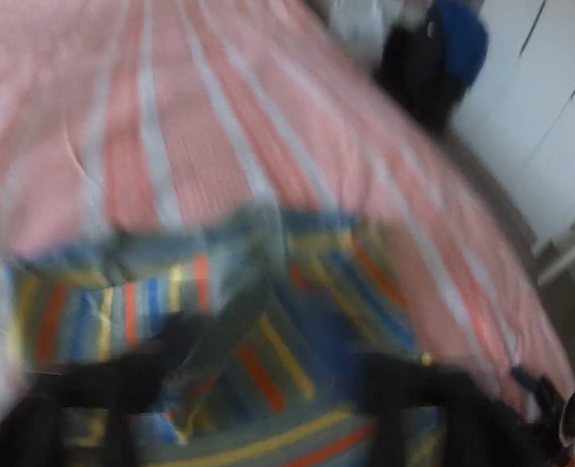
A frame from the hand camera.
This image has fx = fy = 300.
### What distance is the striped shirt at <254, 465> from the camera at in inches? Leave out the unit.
6.9

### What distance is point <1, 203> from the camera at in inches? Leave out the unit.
8.6

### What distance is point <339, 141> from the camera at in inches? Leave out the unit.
16.8

